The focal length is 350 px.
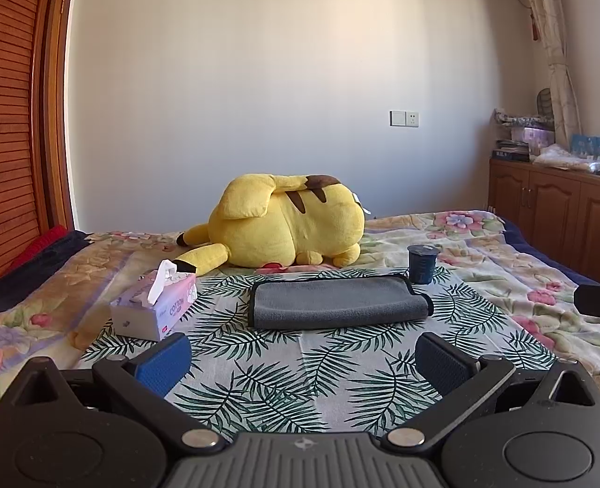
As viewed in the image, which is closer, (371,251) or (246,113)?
(371,251)

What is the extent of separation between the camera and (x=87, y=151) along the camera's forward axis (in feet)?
5.324

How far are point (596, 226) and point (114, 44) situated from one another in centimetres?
247.0

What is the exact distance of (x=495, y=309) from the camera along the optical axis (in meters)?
0.531

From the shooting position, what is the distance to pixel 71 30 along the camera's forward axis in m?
1.394

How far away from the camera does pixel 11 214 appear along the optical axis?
0.642m

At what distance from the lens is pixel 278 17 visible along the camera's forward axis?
1529 millimetres

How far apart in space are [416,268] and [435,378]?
0.569m

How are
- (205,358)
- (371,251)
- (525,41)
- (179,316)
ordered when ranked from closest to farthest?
1. (205,358)
2. (179,316)
3. (371,251)
4. (525,41)

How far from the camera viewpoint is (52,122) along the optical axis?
140.7 centimetres

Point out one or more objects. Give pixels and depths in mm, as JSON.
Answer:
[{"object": "palm-leaf cloth", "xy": [284, 375], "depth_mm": 394}, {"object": "grey towel", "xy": [338, 303], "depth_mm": 553}, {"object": "yellow plush toy", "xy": [289, 223], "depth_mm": 808}, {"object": "dark blue cup", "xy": [422, 263], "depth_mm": 642}, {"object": "tissue box", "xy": [155, 307], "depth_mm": 451}]

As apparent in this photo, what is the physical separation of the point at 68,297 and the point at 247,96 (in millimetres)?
1376

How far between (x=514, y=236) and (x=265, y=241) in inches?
31.90

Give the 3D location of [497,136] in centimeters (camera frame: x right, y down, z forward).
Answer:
(117.5, -65.4, 177.8)

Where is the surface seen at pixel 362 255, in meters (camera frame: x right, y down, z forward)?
(0.158, 0.028, 0.881)

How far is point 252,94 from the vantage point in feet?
5.383

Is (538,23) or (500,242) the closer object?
(500,242)

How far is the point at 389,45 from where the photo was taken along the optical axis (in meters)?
1.611
